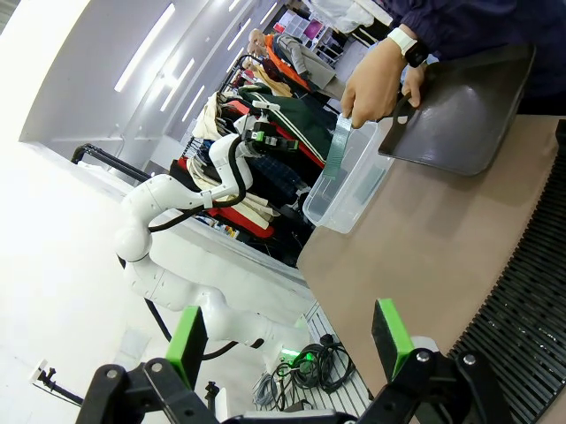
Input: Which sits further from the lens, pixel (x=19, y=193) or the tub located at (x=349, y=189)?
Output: Pixel (x=19, y=193).
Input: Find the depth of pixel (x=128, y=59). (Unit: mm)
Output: 2357 millimetres.
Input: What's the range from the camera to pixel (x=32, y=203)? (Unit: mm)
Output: 1354 millimetres.
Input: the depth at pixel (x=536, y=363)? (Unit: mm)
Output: 264 millimetres.
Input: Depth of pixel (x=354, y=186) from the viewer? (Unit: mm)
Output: 826 millimetres.
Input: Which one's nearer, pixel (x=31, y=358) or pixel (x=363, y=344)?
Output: Pixel (x=363, y=344).
